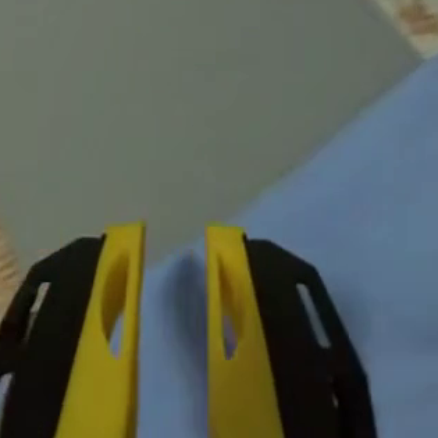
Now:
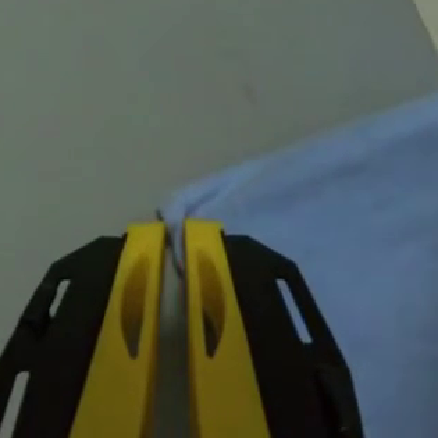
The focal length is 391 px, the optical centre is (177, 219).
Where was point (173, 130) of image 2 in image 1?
[199, 215]
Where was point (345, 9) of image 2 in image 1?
[299, 38]
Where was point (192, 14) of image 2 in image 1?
[182, 118]
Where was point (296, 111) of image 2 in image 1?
[283, 158]
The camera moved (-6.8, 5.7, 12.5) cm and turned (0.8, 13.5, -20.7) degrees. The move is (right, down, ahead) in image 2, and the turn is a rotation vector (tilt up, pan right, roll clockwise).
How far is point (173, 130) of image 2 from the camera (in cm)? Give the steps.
Same point in image 1: (199, 215)
Lens distortion: small
Without the rotation = (199, 215) rotated by (-0.8, -13.5, 20.7) degrees = (107, 212)
Shift in y = 212 − 130 = 82 px
Pixels from centre = 212 − 219 = -7 px
Depth = (focal length × move down − pixels from centre × move ahead) / shift = (391 × 5.7 − (-7) × 12.5) / 82 = (2228.7 − (-87.5)) / 82 = 2316.2 / 82 = 28.2 cm
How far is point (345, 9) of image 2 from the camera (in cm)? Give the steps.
Same point in image 1: (299, 38)
Lens distortion: too large to triangulate
Depth ≈ 37.8 cm
